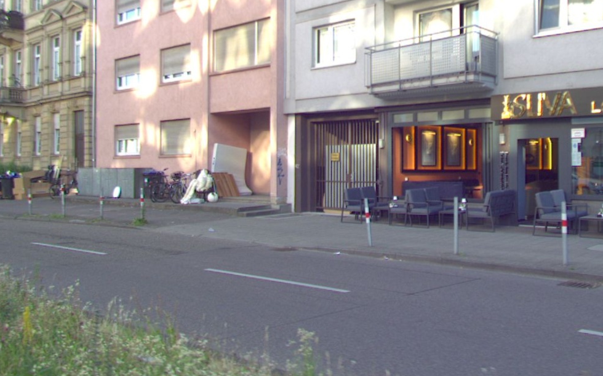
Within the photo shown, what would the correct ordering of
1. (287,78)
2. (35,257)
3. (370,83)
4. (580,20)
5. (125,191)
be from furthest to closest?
(125,191) > (287,78) > (370,83) > (580,20) > (35,257)

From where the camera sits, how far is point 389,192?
17.2 m

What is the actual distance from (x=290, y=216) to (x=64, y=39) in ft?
59.2

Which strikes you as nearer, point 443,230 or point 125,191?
point 443,230

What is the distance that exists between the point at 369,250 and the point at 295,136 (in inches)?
350

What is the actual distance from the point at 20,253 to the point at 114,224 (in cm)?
551

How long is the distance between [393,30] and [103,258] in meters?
10.1

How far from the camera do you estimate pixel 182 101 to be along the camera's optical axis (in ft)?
80.4

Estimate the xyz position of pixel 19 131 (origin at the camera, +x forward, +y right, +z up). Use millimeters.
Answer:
(36701, -15858, 3198)

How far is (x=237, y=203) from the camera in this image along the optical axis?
21.6 meters

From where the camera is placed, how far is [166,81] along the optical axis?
25.5 meters

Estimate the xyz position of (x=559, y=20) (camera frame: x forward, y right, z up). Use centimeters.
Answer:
(1346, 596, 376)

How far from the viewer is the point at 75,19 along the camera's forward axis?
30.4 meters

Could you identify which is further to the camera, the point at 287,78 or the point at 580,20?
the point at 287,78

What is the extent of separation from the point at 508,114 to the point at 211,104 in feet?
38.7

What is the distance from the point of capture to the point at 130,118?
27310mm

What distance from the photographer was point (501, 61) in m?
14.4

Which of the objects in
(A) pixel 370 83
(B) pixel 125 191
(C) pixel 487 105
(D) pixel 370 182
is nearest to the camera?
(C) pixel 487 105

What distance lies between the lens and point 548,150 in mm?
24637

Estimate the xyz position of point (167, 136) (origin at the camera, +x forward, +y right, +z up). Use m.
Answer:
(25.53, -5.38, 2.07)

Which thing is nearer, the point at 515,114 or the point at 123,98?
the point at 515,114

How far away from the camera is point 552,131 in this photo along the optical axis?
44.9 ft

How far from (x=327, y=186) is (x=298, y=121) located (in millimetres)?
2259
